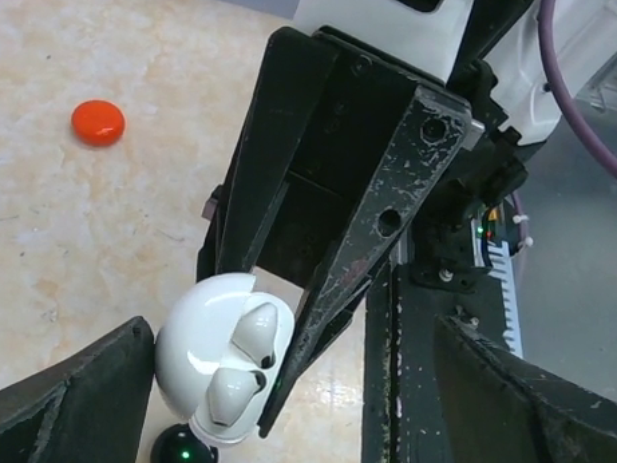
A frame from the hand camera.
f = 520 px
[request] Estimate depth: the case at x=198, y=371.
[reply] 13.6 centimetres
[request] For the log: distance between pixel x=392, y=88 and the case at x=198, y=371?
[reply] 11.0 centimetres
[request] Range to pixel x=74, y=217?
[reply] 46.0 centimetres
